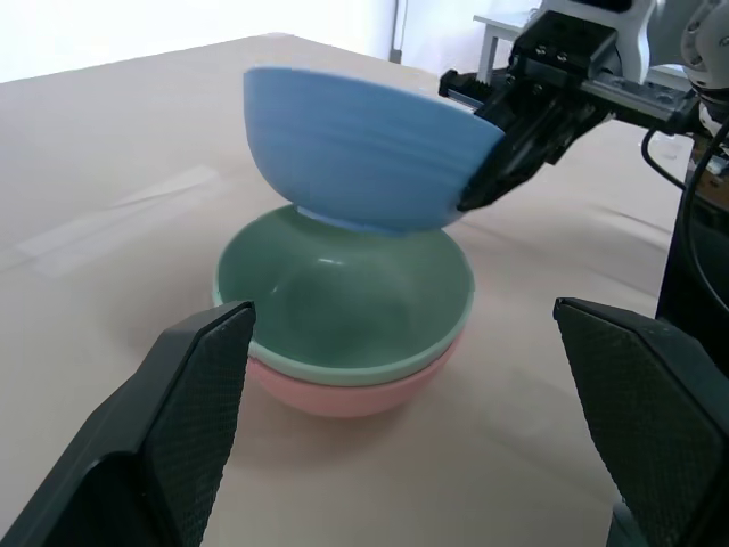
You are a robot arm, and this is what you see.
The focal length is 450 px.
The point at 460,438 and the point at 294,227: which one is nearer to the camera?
the point at 460,438
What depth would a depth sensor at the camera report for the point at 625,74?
approx. 20.6 centimeters
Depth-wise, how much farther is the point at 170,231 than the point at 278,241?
approx. 8.2 centimeters
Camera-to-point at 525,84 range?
approx. 21.0 centimeters
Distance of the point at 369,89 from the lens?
approx. 15.9 centimeters
